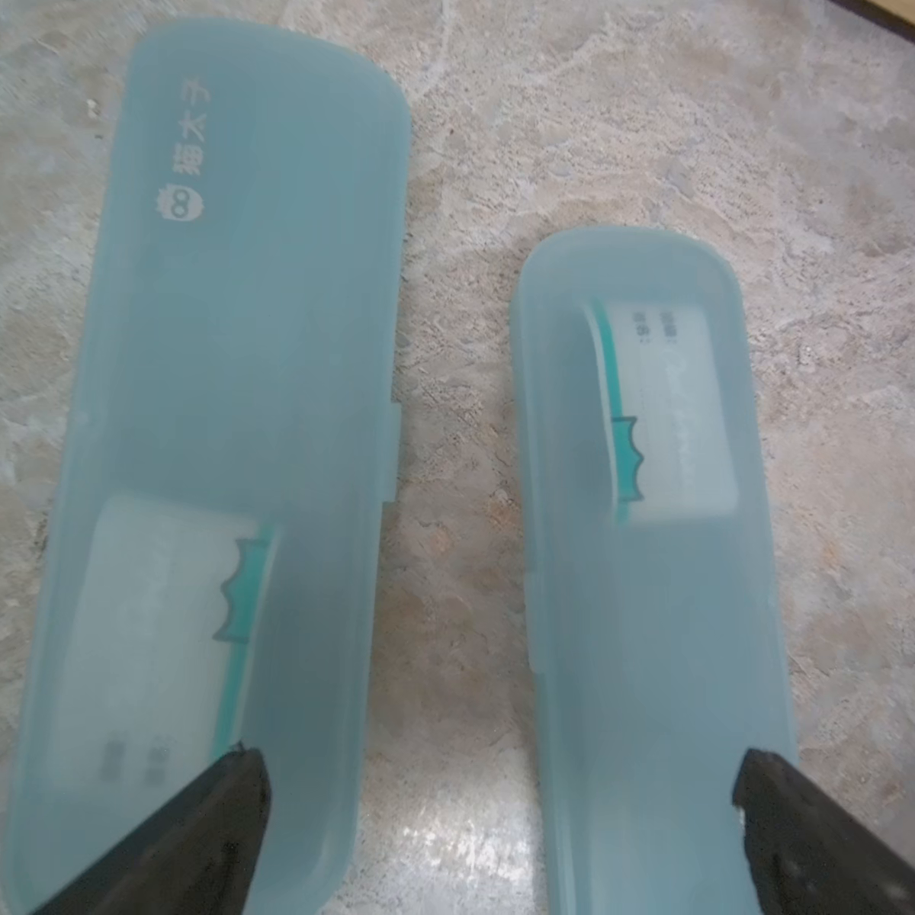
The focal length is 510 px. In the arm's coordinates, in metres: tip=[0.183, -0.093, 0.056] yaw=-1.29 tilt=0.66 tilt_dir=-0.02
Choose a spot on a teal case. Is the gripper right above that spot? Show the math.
Teal case: at (201, 640)
Going straight down, the gripper lands at: (467, 697)
Error right in the image ≈ -0.063 m
Error up in the image ≈ 0.018 m
Image right, in the arm's axes = (cos(yaw), sin(yaw)) = (cos(-1.29), sin(-1.29)) = (0.277, -0.961)
Image up, in the arm's axes = (-sin(yaw), cos(yaw)) = (0.961, 0.277)
Move = error right × image right + error up × image up = -0.063 × (0.277, -0.961) + 0.018 × (0.961, 0.277) = (0.000, 0.066) m
Goal = tip + move = (0.183, -0.093) + (0.000, 0.066) = (0.183, -0.027) m
Distance to move = √(0.000² + 0.066²) = 0.066 m
Lined up (within 0.02 m)? 0.066 ≥ 0.02, so no
